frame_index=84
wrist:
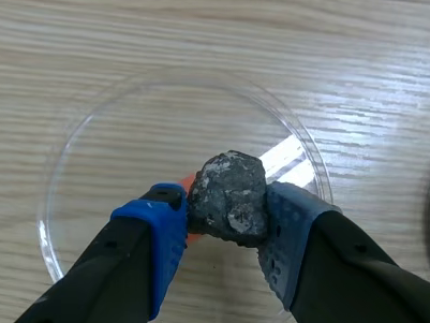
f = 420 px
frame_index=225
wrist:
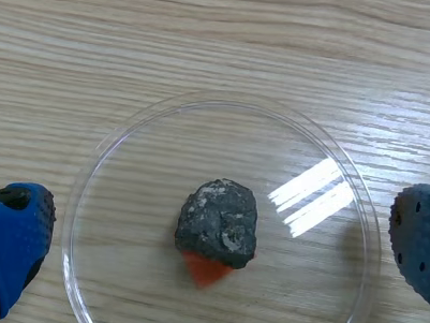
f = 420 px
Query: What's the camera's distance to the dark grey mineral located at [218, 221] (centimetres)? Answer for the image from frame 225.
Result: 12.0 cm
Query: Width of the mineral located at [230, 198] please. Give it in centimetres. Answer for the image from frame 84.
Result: 2.5 cm
